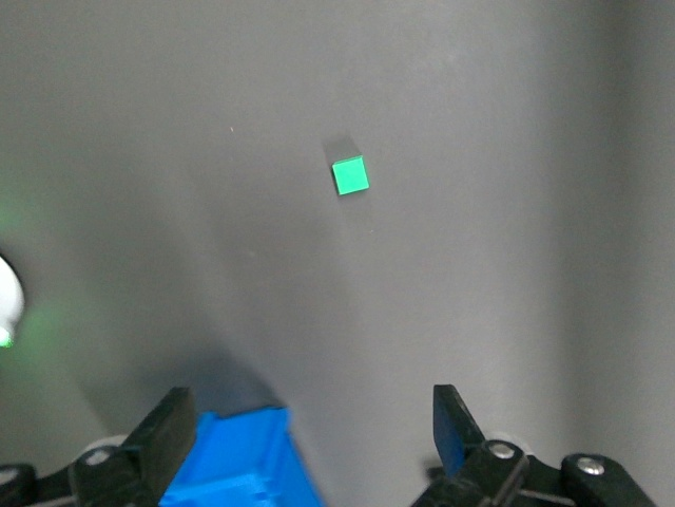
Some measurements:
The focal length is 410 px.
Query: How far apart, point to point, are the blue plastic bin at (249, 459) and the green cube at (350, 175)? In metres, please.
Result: 0.371 m
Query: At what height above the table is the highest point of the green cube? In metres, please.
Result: 0.030 m
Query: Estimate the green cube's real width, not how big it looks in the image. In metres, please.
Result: 0.037 m
